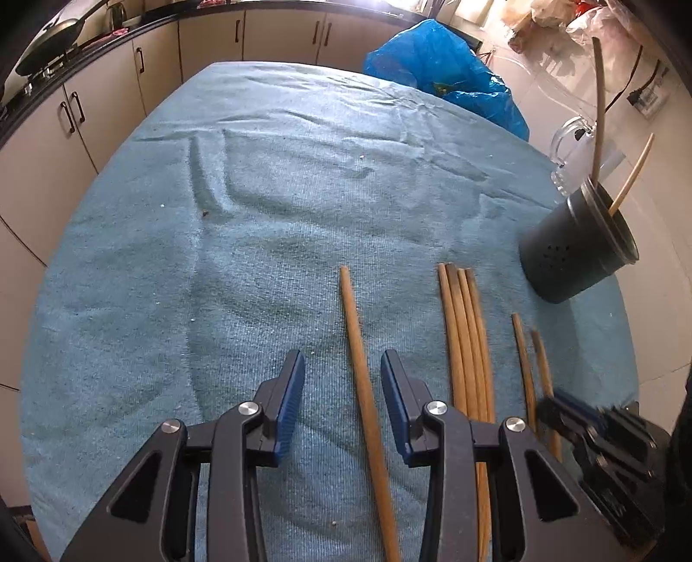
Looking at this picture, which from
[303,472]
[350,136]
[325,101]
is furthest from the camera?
[325,101]

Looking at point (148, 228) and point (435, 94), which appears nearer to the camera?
point (148, 228)

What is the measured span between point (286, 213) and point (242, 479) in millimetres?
150

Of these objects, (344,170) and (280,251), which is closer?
(280,251)

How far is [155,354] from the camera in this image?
0.361 ft

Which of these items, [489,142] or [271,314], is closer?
[271,314]

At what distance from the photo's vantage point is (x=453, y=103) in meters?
0.38

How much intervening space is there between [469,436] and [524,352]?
14.1 centimetres

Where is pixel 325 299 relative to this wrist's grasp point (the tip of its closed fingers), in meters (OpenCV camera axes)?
(-0.009, -0.029, 0.015)

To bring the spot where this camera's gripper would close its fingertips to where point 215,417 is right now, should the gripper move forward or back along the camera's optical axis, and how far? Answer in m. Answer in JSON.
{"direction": "back", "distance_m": 0.024}

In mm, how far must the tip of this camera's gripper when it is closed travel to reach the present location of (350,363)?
6

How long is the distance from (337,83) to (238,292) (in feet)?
1.02

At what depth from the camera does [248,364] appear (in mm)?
121

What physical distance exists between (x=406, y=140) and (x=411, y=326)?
19.5 centimetres

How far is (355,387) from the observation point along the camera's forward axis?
129mm

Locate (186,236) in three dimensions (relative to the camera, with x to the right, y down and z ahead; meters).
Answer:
(-0.097, -0.033, 0.141)

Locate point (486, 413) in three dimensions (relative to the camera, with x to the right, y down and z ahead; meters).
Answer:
(0.087, 0.075, 0.132)

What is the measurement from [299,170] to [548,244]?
0.688 ft

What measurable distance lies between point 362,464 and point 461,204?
0.21m

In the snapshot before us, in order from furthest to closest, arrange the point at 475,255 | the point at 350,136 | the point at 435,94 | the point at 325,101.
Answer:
the point at 435,94 → the point at 325,101 → the point at 350,136 → the point at 475,255

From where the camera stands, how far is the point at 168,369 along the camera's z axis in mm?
109

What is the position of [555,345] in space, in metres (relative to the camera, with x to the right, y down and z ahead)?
(0.185, 0.049, 0.173)

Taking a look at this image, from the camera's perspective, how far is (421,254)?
0.573 feet

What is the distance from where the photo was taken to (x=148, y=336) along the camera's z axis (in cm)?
11.2

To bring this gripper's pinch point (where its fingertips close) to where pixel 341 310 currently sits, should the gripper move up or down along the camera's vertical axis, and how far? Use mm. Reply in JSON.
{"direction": "up", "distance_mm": 24}

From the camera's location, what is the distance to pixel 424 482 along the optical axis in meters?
0.11

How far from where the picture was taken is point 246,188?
0.17 metres
